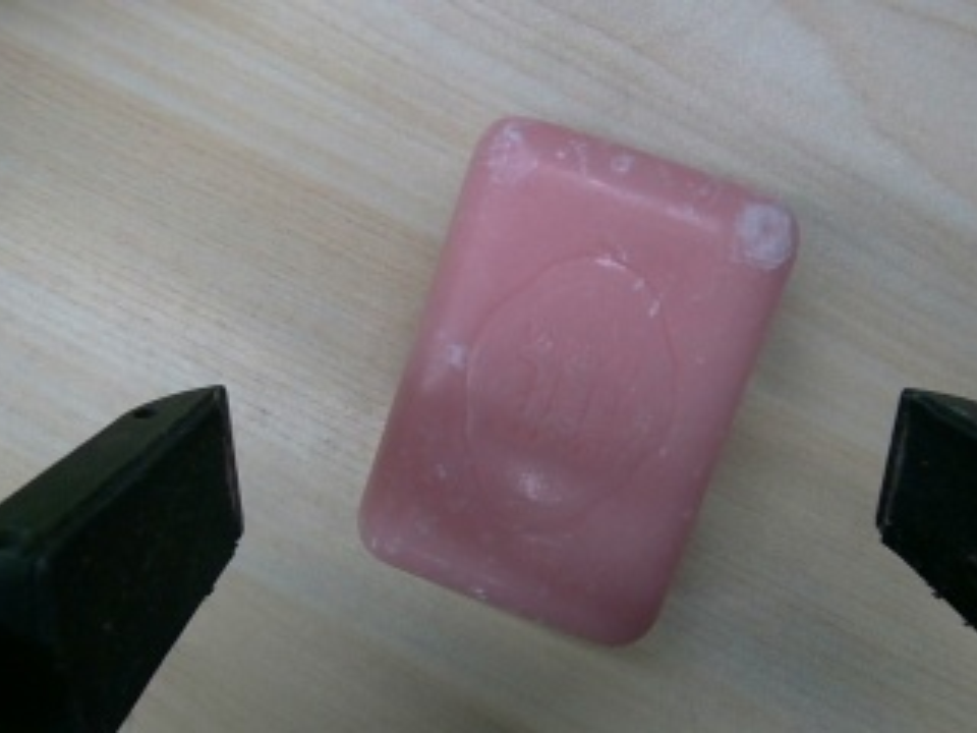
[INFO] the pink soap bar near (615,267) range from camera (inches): 4.0
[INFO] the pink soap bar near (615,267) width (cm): 5.0
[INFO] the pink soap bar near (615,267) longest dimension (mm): 75
